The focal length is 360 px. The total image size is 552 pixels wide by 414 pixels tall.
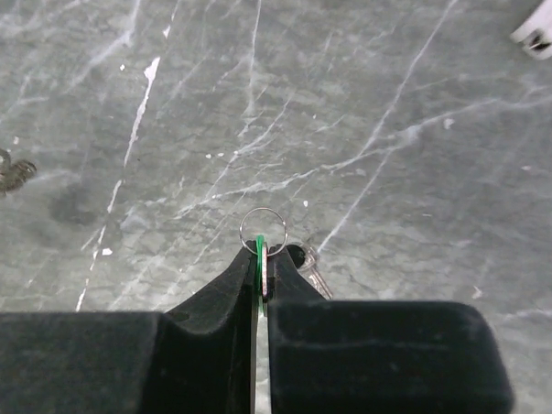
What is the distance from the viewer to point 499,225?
0.992 feet

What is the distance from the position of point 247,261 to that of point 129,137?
0.805 feet

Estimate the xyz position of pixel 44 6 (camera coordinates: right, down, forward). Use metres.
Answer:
(-0.208, -0.179, 0.322)

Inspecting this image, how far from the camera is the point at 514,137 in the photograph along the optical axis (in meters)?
0.304

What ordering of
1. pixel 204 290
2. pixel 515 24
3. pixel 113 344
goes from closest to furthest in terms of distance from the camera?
pixel 113 344 → pixel 204 290 → pixel 515 24

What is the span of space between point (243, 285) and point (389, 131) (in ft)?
0.828

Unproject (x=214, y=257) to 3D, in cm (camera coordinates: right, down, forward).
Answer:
(-5.3, 4.4, 31.1)

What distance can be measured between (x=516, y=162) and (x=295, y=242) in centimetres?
20.2

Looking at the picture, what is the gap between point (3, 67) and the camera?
1.057 ft

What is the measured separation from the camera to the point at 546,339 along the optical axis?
299mm

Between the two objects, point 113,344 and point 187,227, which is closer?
point 113,344

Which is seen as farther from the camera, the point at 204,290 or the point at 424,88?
the point at 424,88

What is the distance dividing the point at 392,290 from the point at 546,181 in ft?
0.533

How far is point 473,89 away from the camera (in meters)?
0.306

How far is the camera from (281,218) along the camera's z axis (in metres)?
0.309

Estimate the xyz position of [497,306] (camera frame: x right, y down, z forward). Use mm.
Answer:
(189, 85, 301)

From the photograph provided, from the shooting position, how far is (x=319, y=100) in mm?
311

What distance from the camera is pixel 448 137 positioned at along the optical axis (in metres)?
0.306

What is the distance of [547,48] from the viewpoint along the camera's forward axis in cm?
28.6

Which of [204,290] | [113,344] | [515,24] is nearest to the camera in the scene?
[113,344]

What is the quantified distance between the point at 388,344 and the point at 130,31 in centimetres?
36.0

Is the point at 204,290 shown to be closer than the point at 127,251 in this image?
Yes

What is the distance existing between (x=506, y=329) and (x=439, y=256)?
0.084 m
